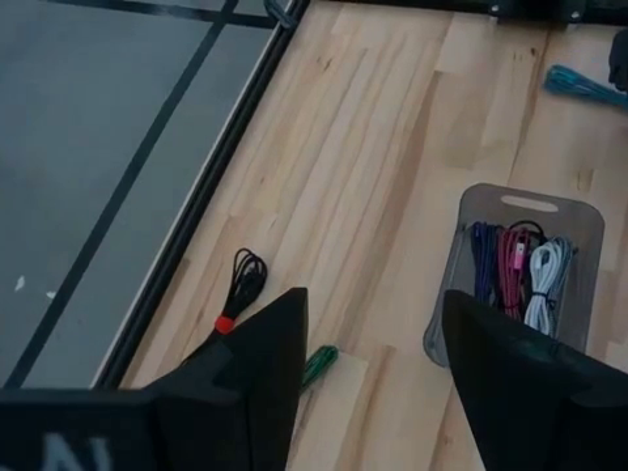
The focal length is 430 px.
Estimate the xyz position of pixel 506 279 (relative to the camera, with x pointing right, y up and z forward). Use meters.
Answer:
(0.210, -0.048, 0.445)

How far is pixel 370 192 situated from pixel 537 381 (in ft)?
1.676

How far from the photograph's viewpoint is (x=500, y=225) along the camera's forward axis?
19.23 inches

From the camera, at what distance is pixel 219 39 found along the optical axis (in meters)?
2.173

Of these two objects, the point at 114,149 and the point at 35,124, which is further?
the point at 35,124

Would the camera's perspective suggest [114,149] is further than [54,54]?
No

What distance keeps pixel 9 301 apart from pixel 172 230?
5.654ft

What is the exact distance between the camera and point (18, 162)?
7.295 feet

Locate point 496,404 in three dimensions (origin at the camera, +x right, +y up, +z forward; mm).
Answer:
(34, -32, 77)

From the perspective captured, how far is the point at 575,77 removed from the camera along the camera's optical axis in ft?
1.747

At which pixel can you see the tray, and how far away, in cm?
(506,207), 50.7 cm

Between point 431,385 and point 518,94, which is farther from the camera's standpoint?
point 518,94

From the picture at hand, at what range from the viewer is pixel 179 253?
60.6 cm

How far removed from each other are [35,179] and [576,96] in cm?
233.9

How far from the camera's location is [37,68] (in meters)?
2.478

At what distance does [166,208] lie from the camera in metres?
1.865

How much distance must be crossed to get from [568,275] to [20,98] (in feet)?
9.271

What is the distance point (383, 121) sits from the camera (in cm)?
60.7
